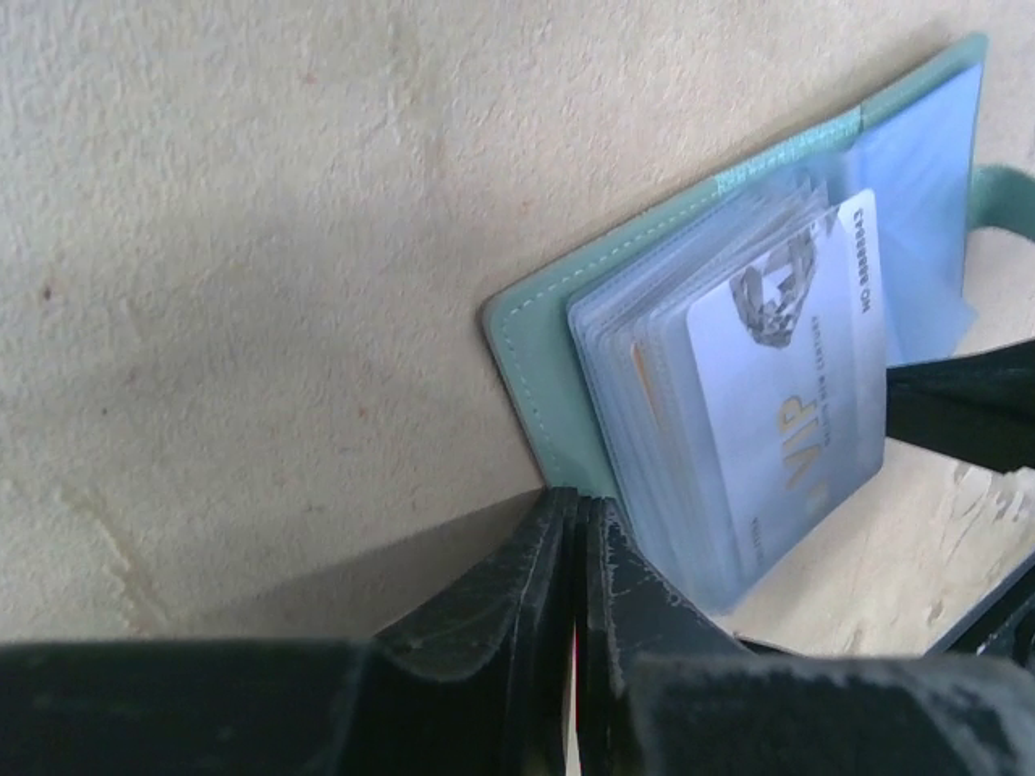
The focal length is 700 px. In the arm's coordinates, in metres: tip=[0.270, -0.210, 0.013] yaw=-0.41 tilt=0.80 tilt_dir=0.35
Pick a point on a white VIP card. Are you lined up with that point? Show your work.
White VIP card: at (788, 324)
Spot straight below the gripper: (562, 494)
Offset right in the picture ≈ 0.043 m
Offset up in the picture ≈ 0.037 m
Picture right, in the arm's axes = (cos(yaw), sin(yaw)) = (cos(-0.41), sin(-0.41)) = (0.917, -0.399)
Picture up, in the arm's axes = (-sin(yaw), cos(yaw)) = (0.399, 0.917)
Move = offset right × picture right + offset up × picture up = 0.043 × (0.917, -0.399) + 0.037 × (0.399, 0.917) = (0.054, 0.017) m
New position = tip + move = (0.270, -0.210) + (0.054, 0.017) = (0.324, -0.193) m
Length of the move = √(0.054² + 0.017²) = 0.057 m
Lined up (within 0.02 m)? 0.057 ≥ 0.02, so no
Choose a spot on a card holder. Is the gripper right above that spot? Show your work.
Card holder: at (969, 198)
Spot straight below the gripper: (562, 494)
Offset right in the picture ≈ 0.151 m
Offset up in the picture ≈ 0.060 m
Picture right, in the arm's axes = (cos(yaw), sin(yaw)) = (cos(-0.41), sin(-0.41)) = (0.917, -0.399)
Picture up, in the arm's axes = (-sin(yaw), cos(yaw)) = (0.399, 0.917)
Move = offset right × picture right + offset up × picture up = 0.151 × (0.917, -0.399) + 0.060 × (0.399, 0.917) = (0.162, -0.005) m
New position = tip + move = (0.270, -0.210) + (0.162, -0.005) = (0.432, -0.215) m
Length of the move = √(0.162² + (-0.005)²) = 0.162 m
Lined up (within 0.02 m)? 0.162 ≥ 0.02, so no
